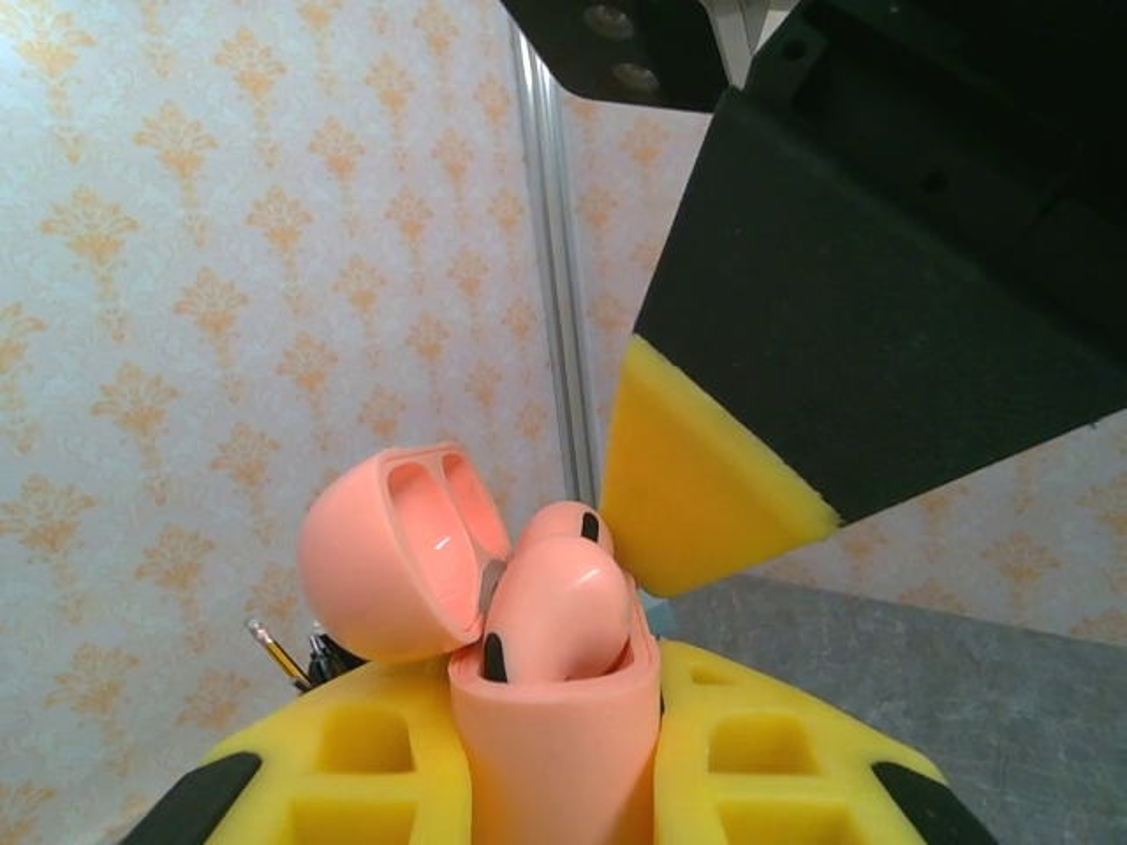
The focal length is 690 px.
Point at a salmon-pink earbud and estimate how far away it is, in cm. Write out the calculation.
Position in the image: (557, 624)
Edge pixels: (490, 609), (629, 609)
Span in the image = 629 - 490 = 139 px
Physical span ~ 1.4 cm
Depth = focal length * physical span / span in the image = 690 * 1.4 / 139 = 6.9 cm
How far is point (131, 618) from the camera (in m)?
0.50
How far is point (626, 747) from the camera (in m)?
0.06
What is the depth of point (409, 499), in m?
0.08
